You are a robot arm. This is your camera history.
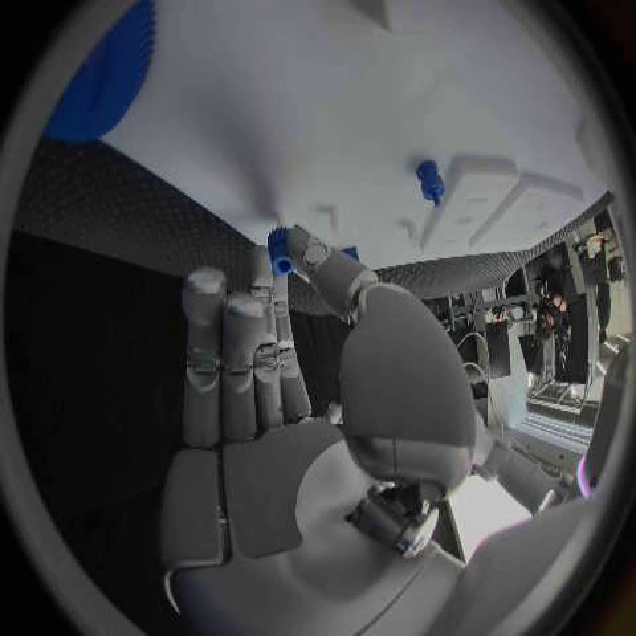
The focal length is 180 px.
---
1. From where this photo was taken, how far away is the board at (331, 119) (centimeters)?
6.0
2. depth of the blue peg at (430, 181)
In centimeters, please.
7.7
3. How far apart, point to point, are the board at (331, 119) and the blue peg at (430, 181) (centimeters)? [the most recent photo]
6.1
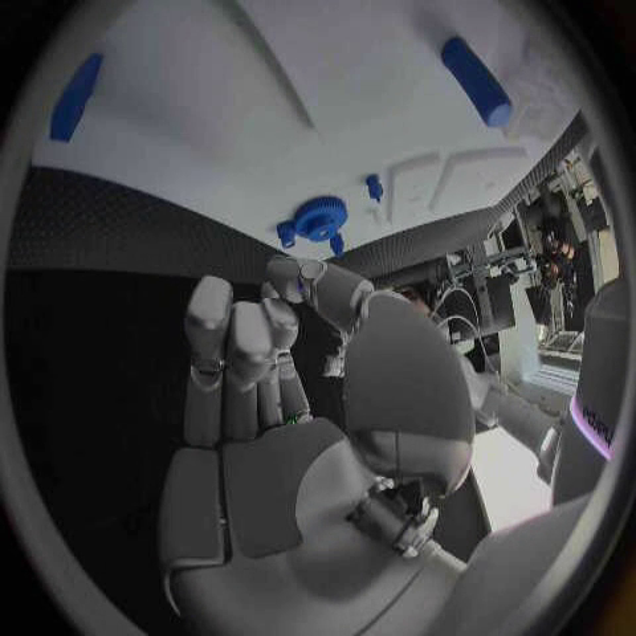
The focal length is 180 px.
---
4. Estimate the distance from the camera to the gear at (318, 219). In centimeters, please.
17.4
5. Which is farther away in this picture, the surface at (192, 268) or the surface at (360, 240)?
surface at (360, 240)
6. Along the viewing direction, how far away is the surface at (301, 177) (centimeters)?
13.0
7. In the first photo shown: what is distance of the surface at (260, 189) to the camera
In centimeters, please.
9.7
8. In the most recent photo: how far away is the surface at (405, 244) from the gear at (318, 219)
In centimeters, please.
29.7
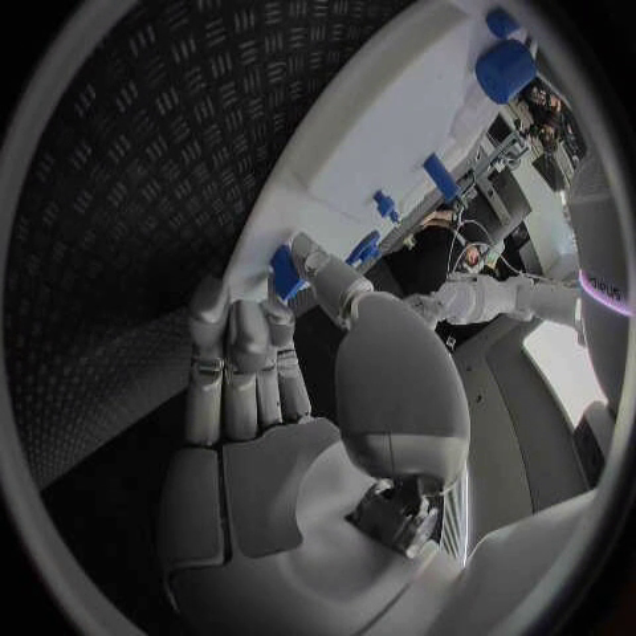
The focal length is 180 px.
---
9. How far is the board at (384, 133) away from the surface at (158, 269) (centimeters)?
11.9
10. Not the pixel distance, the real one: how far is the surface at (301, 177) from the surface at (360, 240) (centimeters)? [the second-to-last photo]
19.2
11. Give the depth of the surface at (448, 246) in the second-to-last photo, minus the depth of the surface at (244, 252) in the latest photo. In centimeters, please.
36.1
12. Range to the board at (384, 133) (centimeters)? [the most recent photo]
6.3
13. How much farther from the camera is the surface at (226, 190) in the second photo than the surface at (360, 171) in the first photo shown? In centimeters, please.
2.9
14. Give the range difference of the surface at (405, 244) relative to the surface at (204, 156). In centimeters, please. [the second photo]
28.9
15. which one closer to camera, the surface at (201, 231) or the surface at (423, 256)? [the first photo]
surface at (201, 231)
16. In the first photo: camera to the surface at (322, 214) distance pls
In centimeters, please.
12.8
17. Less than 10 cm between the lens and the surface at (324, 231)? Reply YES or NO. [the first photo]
NO.
